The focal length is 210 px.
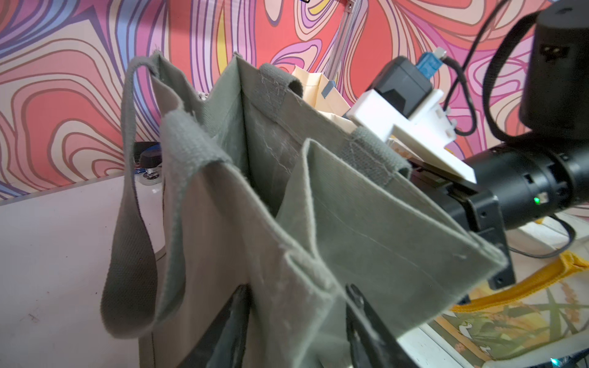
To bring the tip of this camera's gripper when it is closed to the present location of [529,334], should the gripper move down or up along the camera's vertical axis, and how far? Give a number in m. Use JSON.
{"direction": "down", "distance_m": 0.143}

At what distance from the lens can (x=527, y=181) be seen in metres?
0.142

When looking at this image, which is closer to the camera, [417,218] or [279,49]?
[417,218]

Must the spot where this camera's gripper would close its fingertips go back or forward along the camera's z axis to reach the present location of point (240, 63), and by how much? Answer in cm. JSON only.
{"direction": "forward", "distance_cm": 6.4}

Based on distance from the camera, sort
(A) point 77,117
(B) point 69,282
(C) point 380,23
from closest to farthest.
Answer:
(B) point 69,282
(A) point 77,117
(C) point 380,23

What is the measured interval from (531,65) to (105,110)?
0.577 metres

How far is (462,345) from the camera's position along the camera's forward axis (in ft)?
1.111

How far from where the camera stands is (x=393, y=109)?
0.137m

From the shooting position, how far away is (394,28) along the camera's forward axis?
2.151ft

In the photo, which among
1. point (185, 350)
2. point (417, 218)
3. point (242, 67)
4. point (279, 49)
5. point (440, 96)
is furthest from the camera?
point (279, 49)

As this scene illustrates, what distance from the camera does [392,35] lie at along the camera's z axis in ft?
2.176

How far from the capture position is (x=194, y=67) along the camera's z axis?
470 millimetres

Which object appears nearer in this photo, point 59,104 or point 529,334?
point 529,334

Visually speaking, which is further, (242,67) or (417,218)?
(242,67)

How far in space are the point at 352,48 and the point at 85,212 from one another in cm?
86.1

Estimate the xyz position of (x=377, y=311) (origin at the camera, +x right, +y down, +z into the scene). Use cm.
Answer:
(4.4, 6.6, 11.2)

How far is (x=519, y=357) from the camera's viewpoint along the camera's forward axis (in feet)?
0.942

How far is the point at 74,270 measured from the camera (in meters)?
0.286

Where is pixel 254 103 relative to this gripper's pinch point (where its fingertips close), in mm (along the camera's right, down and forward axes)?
(-32, -106, 62)

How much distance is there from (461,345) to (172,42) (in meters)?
0.739

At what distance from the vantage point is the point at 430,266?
0.094 metres

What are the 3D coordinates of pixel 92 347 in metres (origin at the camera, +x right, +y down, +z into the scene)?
(-0.233, 0.179, 0.236)

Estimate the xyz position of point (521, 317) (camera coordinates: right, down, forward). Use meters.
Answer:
(0.303, 0.173, 0.276)

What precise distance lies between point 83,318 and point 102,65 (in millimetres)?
371

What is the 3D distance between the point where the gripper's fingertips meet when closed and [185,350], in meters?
0.245

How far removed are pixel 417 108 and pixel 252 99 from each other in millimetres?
117

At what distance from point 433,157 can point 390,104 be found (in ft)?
0.160
